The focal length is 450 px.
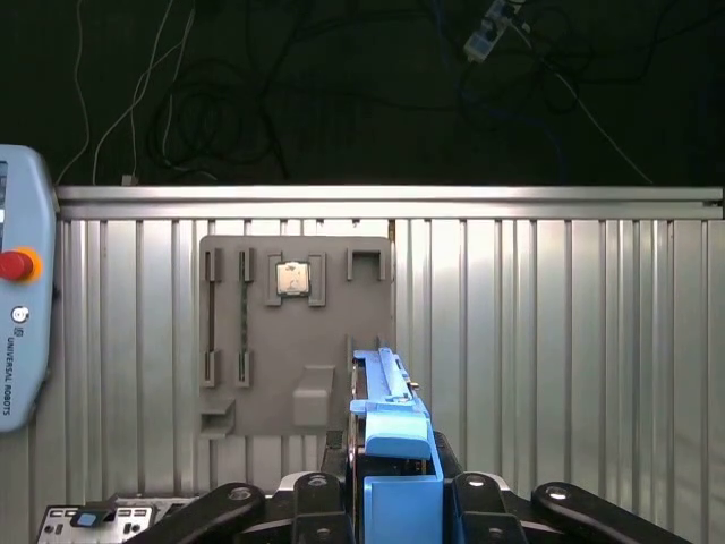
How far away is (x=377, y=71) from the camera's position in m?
1.31

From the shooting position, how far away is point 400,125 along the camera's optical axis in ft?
4.30

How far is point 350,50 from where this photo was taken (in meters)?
1.30

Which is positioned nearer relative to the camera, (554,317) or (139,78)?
(554,317)

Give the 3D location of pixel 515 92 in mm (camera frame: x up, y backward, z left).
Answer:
(557, -1322, -461)

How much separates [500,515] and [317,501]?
41 millimetres

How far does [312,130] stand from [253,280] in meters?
0.93

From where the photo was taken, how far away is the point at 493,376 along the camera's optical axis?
498 mm

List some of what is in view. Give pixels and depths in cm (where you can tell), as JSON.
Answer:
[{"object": "flat grey fixture plate", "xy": [330, 341], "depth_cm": 48.6}, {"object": "red button", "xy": [15, 265]}, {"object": "power strip", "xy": [493, 24], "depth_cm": 131.2}, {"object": "thin memory stick", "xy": [244, 321], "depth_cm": 47.9}, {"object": "ribbed metal table", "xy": [566, 341], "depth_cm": 50.1}, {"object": "teach pendant", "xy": [22, 329], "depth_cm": 45.2}]

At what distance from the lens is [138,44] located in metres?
1.30

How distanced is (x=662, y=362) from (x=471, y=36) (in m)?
1.15

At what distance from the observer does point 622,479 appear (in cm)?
50.2

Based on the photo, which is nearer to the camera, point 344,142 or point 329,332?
point 329,332

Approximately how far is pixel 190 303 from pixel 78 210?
0.16 meters

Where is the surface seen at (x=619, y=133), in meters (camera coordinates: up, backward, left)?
(0.442, -1.335, -0.777)

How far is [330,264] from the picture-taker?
0.48 metres

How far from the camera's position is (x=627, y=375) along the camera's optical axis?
1.650 feet
